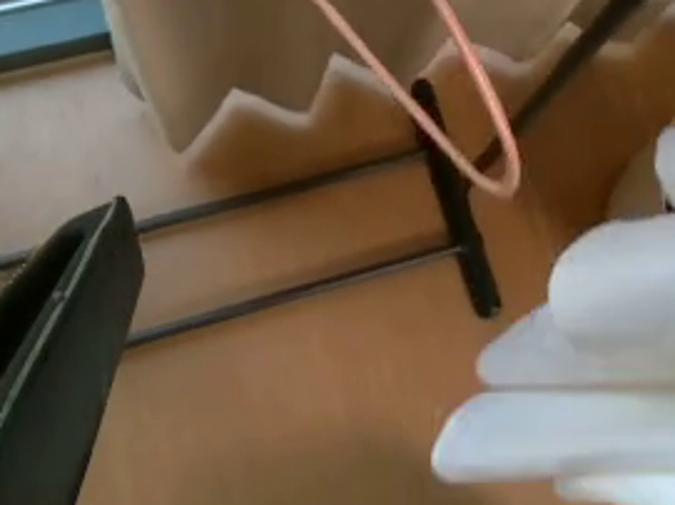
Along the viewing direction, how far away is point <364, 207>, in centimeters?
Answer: 132.0 centimeters or so.
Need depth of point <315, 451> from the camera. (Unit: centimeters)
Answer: Close to 123.9 centimeters.
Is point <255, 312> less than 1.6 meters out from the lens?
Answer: yes
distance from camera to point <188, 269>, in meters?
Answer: I'd say 1.278 meters.
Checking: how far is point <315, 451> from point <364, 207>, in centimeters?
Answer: Looks like 39.3 centimeters.
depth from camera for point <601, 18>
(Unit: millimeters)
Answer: Approximately 677 millimeters.
